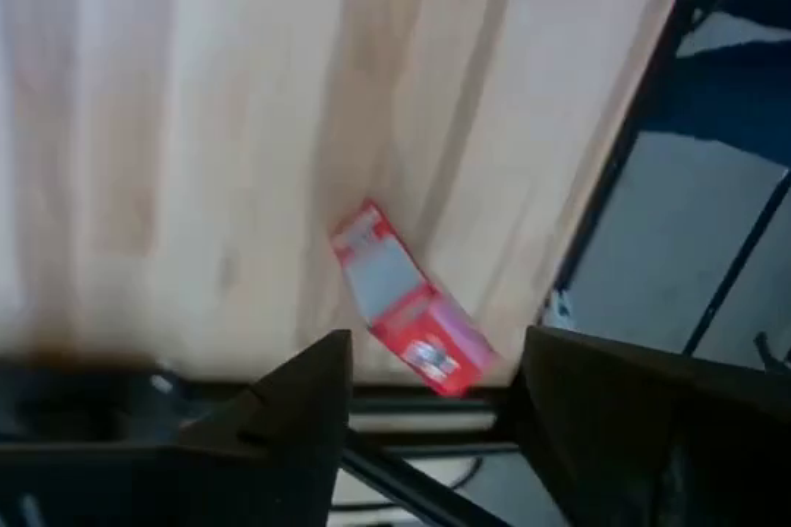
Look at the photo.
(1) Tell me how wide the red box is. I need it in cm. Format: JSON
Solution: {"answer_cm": 4.0}
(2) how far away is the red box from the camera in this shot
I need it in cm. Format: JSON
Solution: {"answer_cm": 24.1}
